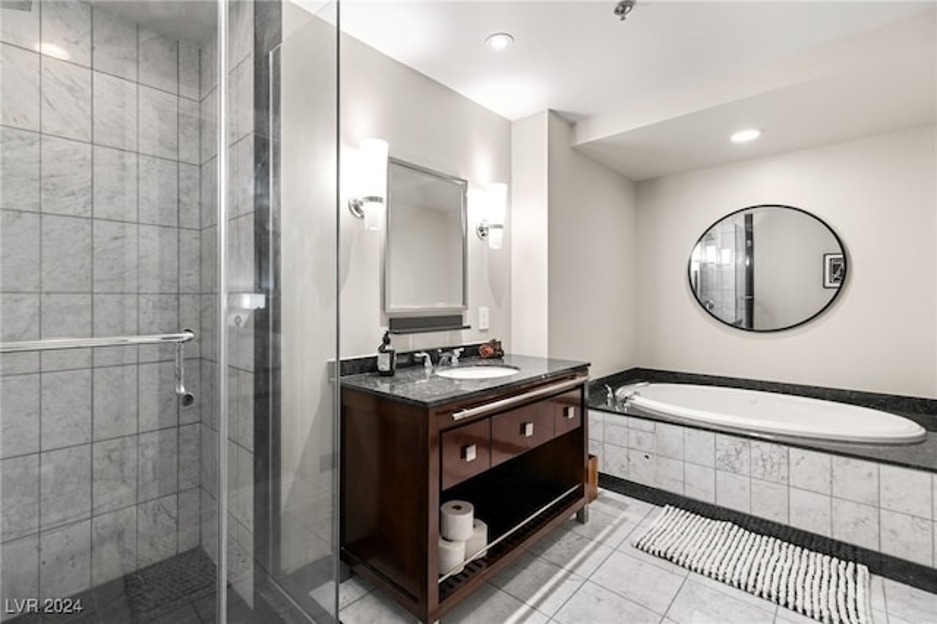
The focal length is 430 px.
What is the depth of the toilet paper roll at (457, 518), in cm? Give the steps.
Endpoints: (456, 499), (456, 542)
Physical span ≈ 16.5 cm
Span in the image = 542 - 499 = 43 px
Depth = focal length × physical span / span in the image = 430 × 16.5 / 43 = 165.0 cm
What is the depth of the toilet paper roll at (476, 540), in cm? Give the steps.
Endpoints: (477, 518), (476, 559)
Physical span ≈ 16.5 cm
Span in the image = √((477 - 476)² + (559 - 518)²) = 41 px
Depth = focal length × physical span / span in the image = 430 × 16.5 / 41 = 173.0 cm
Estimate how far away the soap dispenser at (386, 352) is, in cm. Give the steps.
Endpoints: (386, 330), (386, 375)
Physical span ≈ 20.0 cm
Span in the image = 375 - 330 = 45 px
Depth = focal length × physical span / span in the image = 430 × 20.0 / 45 = 191.1 cm
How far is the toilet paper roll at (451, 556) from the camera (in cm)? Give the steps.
Endpoints: (442, 537), (442, 575)
Physical span ≈ 14.3 cm
Span in the image = 575 - 537 = 38 px
Depth = focal length × physical span / span in the image = 430 × 14.3 / 38 = 161.8 cm
